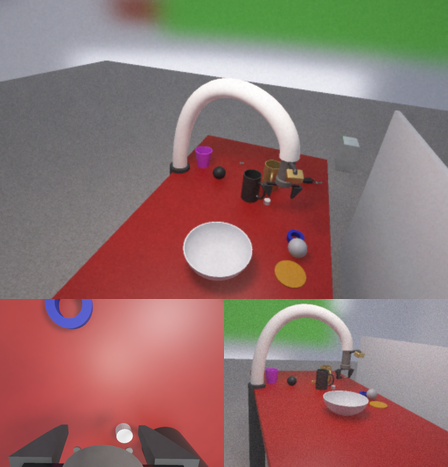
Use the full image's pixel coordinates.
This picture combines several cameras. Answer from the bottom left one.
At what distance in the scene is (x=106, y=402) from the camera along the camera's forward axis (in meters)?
0.229

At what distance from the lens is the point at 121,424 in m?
0.237

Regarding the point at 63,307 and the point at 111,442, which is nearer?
the point at 63,307

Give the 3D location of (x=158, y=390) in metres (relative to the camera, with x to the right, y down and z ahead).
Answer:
(0.067, 0.012, 0.229)

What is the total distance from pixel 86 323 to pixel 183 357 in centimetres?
13.9

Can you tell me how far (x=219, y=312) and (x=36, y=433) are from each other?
311mm

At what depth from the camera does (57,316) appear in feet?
0.571

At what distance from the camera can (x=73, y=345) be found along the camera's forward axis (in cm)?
20.2

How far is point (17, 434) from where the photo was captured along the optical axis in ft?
0.770

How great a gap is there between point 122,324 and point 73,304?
2.66 inches

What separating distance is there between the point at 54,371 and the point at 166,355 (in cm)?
15.8

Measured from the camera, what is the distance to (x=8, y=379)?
20.9 centimetres

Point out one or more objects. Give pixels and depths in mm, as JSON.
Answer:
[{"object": "cap", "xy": [123, 433], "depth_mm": 227}]

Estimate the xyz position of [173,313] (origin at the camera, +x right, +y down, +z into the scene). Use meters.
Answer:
(0.078, -0.089, 0.200)

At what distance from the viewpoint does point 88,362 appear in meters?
0.210

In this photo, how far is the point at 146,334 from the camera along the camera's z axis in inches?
8.08
